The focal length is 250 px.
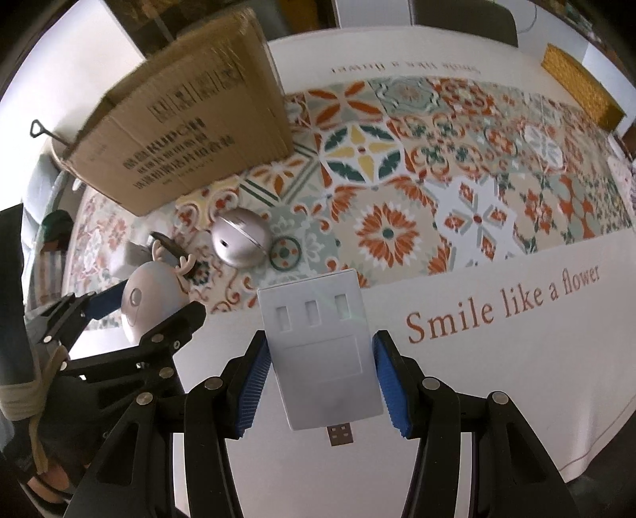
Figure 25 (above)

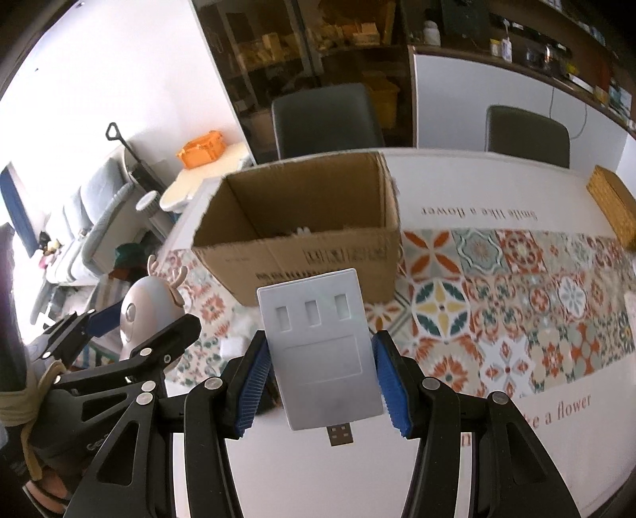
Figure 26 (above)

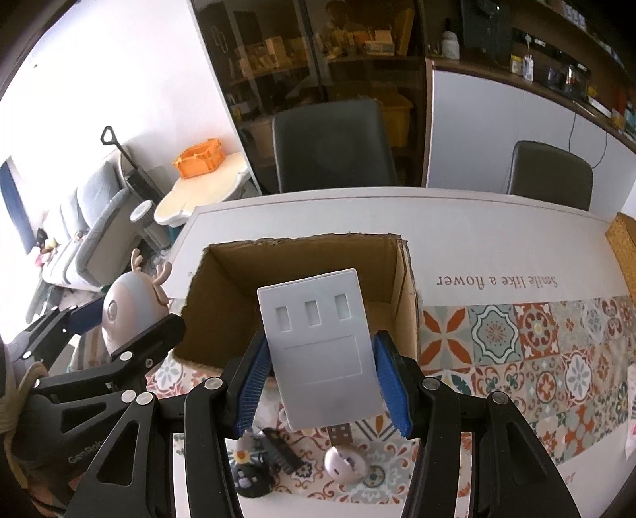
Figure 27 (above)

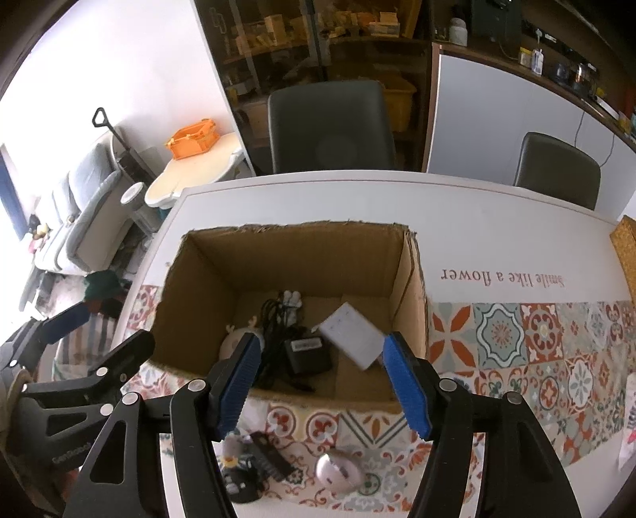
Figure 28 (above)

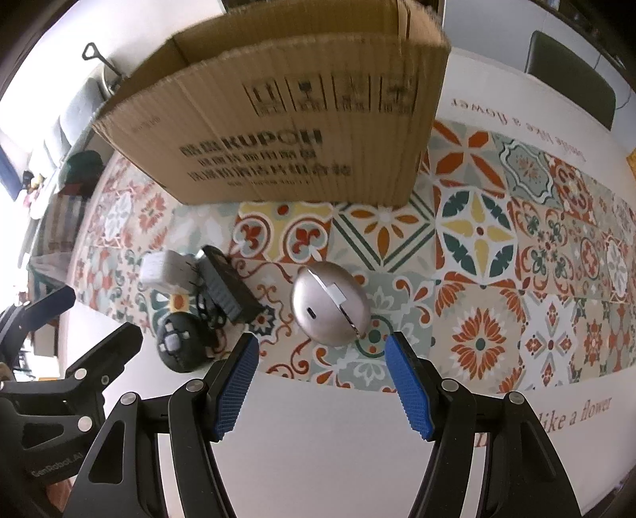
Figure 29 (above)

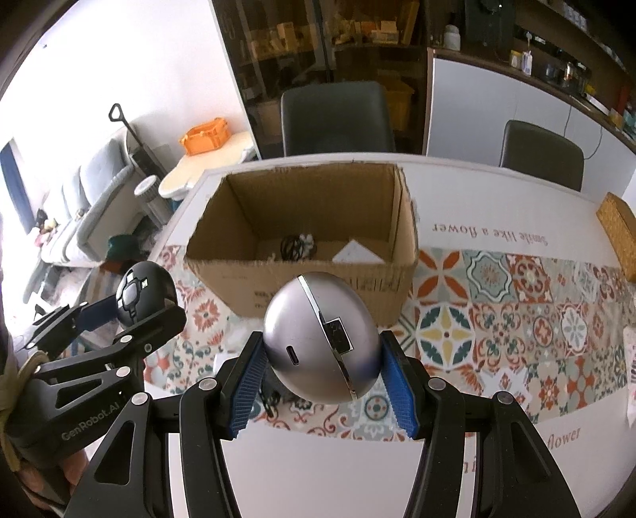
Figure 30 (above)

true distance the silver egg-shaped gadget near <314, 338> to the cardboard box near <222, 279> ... 18.1 cm
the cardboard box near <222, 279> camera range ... 24.5 cm
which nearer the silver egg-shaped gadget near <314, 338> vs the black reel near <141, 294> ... The silver egg-shaped gadget
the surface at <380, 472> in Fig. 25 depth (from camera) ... 15.2 cm
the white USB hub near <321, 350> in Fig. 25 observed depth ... 10.8 cm
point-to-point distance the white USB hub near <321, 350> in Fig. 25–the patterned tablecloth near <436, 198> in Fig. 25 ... 17.8 cm
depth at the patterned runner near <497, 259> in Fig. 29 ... 17.8 cm
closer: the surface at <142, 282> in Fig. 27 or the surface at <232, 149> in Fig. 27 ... The surface at <142, 282> in Fig. 27
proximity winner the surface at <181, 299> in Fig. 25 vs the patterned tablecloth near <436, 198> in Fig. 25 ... The surface at <181, 299> in Fig. 25
